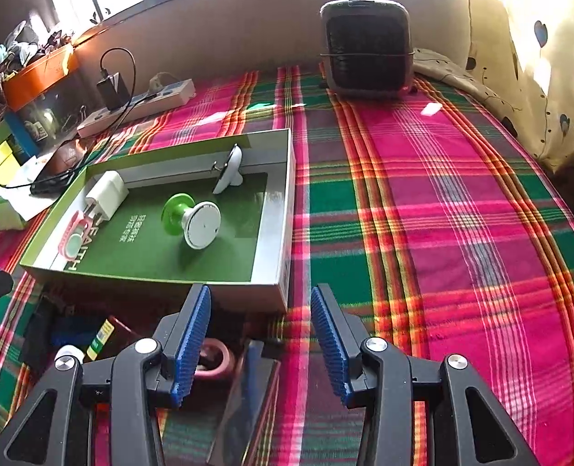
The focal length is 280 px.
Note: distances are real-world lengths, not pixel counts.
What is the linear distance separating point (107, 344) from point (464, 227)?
246 millimetres

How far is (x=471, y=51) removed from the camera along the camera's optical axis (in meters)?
0.362

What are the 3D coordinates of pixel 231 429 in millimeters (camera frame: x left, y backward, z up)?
(25, -114, -98)

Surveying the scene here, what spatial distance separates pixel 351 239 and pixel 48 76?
2.291ft

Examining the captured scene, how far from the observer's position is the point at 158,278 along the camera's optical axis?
0.189 m

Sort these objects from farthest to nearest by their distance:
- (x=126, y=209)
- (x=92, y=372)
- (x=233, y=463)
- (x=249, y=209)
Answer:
(x=126, y=209)
(x=249, y=209)
(x=233, y=463)
(x=92, y=372)

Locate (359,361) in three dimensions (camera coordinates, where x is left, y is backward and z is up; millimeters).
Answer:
(-23, -77, -38)

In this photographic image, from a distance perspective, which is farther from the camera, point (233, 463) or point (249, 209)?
point (249, 209)

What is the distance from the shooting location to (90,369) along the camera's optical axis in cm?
6.0

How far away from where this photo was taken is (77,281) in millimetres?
165

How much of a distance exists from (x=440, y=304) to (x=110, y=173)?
0.986ft

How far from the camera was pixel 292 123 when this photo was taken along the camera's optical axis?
31.0cm

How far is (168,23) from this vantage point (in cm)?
43.0

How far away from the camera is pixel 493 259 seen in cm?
15.9

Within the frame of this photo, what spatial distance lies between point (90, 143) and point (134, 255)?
1.086 ft

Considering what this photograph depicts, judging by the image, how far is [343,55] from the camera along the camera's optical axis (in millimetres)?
292

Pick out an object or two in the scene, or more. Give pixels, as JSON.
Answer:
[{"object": "heart-print curtain", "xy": [571, 64]}]
